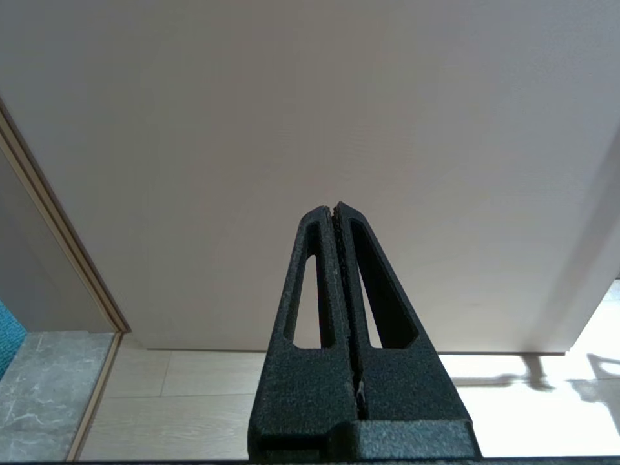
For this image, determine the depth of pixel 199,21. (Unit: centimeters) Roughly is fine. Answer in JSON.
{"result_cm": 50}

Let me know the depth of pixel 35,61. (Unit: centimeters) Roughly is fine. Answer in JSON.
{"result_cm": 54}

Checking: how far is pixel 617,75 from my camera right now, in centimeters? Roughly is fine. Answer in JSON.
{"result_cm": 51}

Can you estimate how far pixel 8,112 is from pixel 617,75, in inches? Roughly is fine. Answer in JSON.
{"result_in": 32}

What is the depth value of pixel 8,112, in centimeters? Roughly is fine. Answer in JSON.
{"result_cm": 60}

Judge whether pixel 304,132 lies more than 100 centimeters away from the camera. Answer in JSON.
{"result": false}

